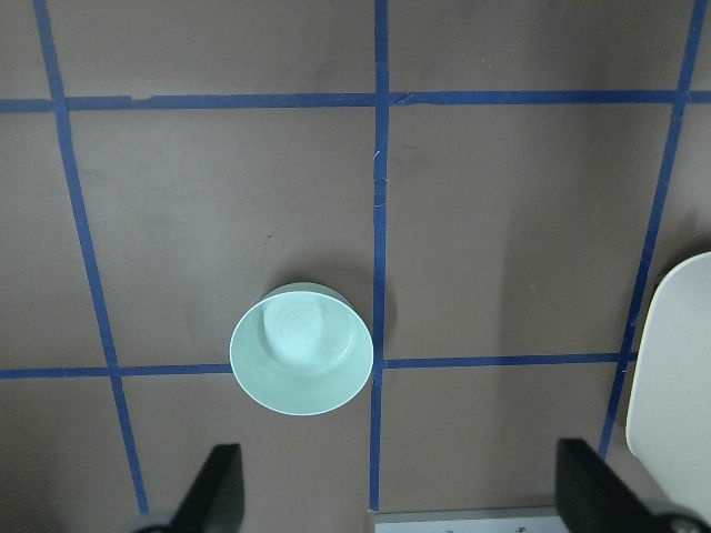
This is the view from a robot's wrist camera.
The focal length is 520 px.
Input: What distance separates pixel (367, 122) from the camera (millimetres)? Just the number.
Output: 405
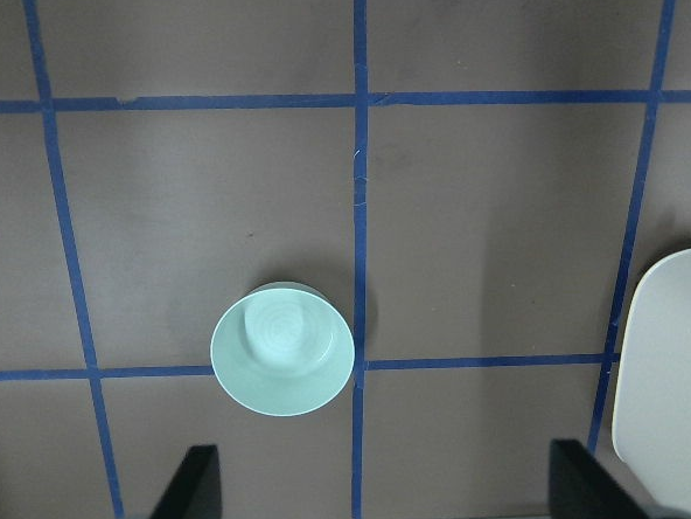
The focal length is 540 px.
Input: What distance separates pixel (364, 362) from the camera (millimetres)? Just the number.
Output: 508
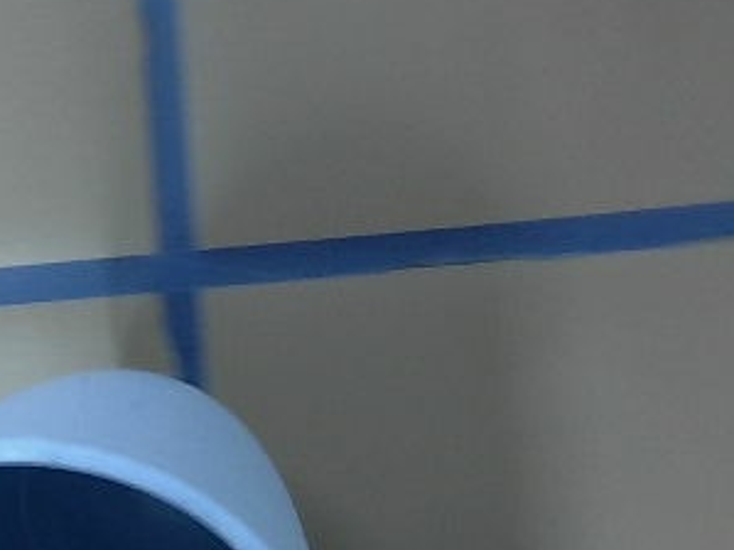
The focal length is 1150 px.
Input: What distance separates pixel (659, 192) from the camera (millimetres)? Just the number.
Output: 293
